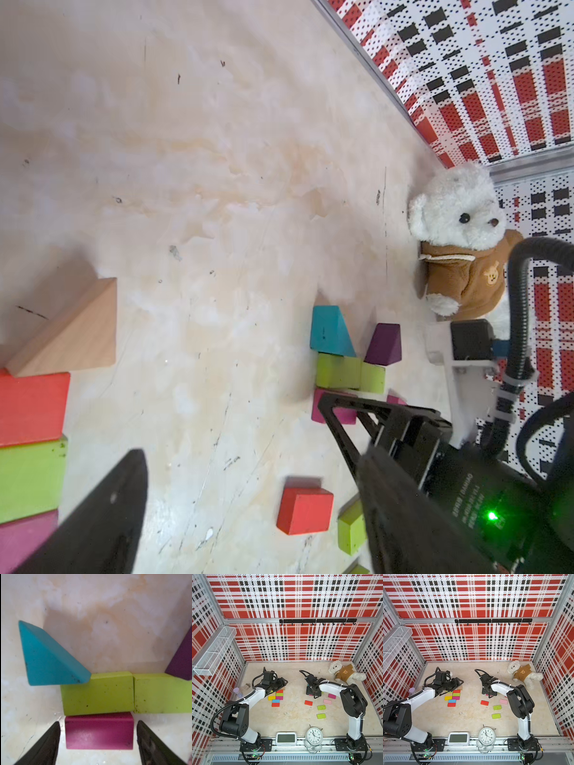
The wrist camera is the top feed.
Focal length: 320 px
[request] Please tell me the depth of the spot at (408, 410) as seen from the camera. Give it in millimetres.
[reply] 250 millimetres
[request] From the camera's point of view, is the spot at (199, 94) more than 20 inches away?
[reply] no
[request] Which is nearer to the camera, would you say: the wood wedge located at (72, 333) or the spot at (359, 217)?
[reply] the wood wedge located at (72, 333)
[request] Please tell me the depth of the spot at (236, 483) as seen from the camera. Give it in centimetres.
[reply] 24.5 centimetres
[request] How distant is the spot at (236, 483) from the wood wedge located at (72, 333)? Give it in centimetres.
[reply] 17.2 centimetres
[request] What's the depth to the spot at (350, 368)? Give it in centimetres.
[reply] 34.4 centimetres
